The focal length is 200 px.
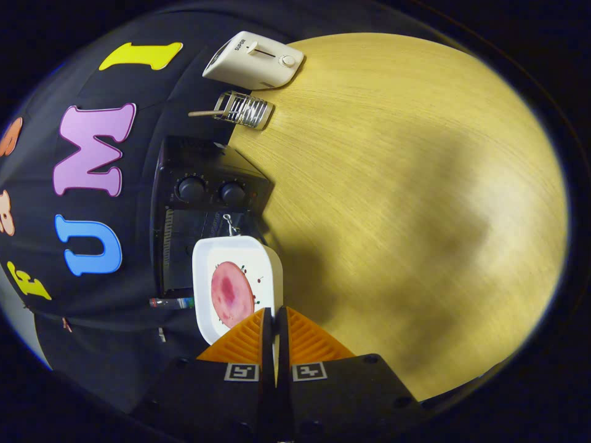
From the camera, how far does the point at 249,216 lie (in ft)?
1.052

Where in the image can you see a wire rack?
(243, 109)

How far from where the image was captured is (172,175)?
0.220m

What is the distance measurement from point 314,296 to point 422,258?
0.168 metres

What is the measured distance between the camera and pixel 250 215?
0.322 m

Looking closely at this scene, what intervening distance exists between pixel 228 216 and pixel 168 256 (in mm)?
139

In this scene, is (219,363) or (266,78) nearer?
(219,363)

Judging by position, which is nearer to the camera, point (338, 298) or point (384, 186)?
point (384, 186)

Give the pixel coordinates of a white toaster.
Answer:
(254, 60)

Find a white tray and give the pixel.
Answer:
(237, 283)

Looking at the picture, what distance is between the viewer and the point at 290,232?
0.313 m

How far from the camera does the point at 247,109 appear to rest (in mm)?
339

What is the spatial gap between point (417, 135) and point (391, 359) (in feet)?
0.994

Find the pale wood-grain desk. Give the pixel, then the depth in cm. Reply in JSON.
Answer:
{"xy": [402, 184], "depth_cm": 18.9}

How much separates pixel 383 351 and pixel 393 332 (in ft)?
0.127

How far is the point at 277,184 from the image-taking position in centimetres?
33.8

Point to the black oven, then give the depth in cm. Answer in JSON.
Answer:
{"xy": [205, 209], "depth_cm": 27.8}

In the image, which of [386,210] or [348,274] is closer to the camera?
[386,210]

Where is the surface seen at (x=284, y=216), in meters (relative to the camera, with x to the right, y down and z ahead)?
(-0.017, -0.010, 0.323)

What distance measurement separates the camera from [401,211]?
7.53 inches

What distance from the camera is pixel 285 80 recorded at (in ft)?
0.973

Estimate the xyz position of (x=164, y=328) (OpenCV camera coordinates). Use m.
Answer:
(-0.630, 0.603, 0.697)
